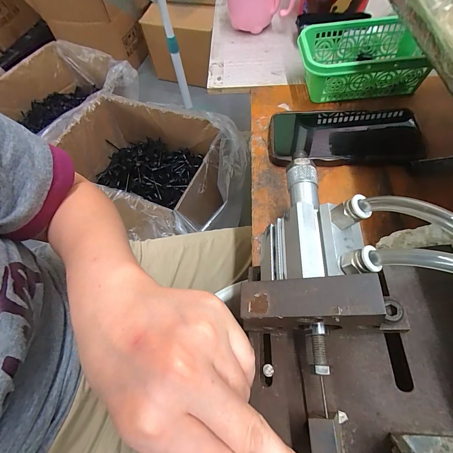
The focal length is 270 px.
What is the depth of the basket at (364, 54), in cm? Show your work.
Edge pixels: (302, 67), (425, 54)
Actual size ≈ 15.7 cm
Size in the image = √((425 − 302)² + (67 − 54)²) = 124 px
Depth = focal length × actual size ÷ size in the image = 270 × 15.7 ÷ 124 = 34.2 cm
